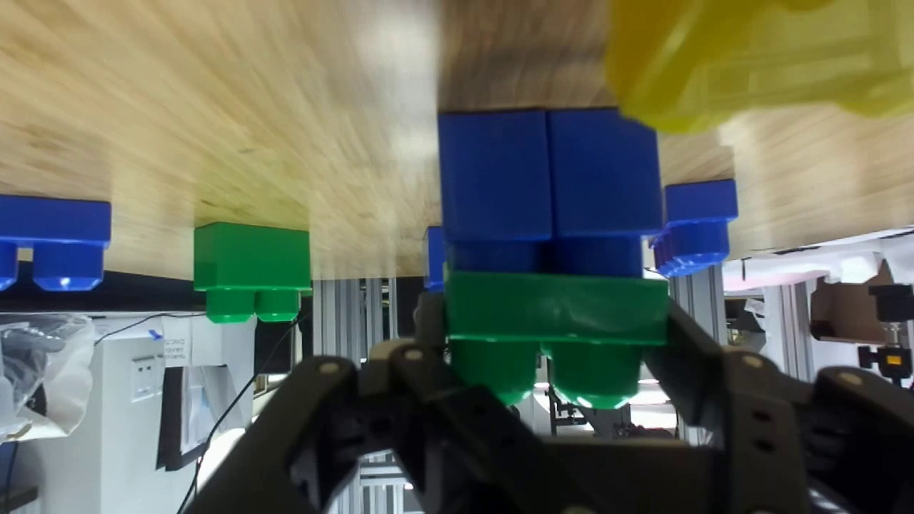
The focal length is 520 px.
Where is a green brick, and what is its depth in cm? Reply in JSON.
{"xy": [556, 308], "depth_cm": 13.8}
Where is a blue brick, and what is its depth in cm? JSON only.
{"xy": [549, 175], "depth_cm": 14.4}
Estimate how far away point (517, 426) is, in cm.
9.0
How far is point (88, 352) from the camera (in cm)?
91.6
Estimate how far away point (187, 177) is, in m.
0.203
